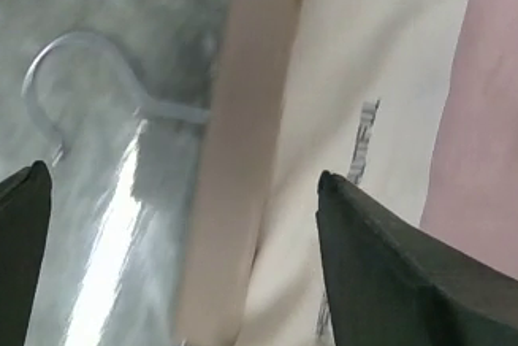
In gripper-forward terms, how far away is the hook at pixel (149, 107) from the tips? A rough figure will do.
9 centimetres

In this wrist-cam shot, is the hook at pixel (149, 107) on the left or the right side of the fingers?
Left

